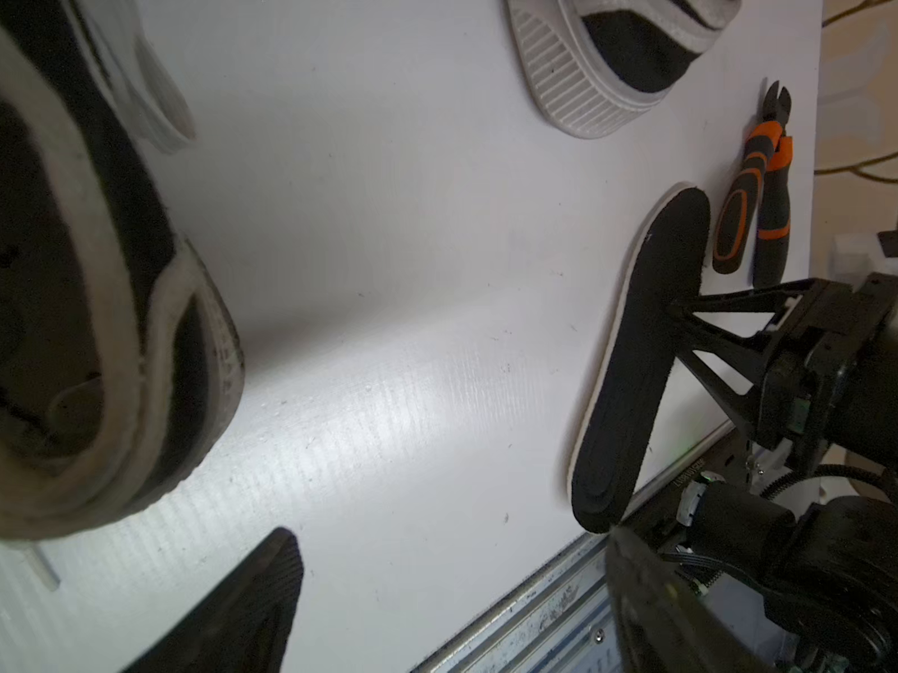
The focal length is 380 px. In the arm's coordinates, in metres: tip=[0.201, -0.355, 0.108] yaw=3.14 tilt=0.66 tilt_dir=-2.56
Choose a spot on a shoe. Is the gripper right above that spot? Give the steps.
Shoe: at (81, 365)
Going straight down, the gripper lands at: (345, 433)
Gap right in the image ≈ -0.081 m
Gap up in the image ≈ 0.041 m
Image right, in the arm's axes = (cos(yaw), sin(yaw)) = (cos(3.14), sin(3.14)) = (-1.000, 0.002)
Image up, in the arm's axes = (-sin(yaw), cos(yaw)) = (-0.002, -1.000)
Move = gap right × image right + gap up × image up = -0.081 × (-1.000, 0.002) + 0.041 × (-0.002, -1.000) = (0.081, -0.041) m
Goal = tip + move = (0.201, -0.355) + (0.081, -0.041) = (0.282, -0.396) m
Length of the move = √(0.081² + (-0.041)²) = 0.091 m
Lined up (within 0.02 m)? 0.091 ≥ 0.02, so no
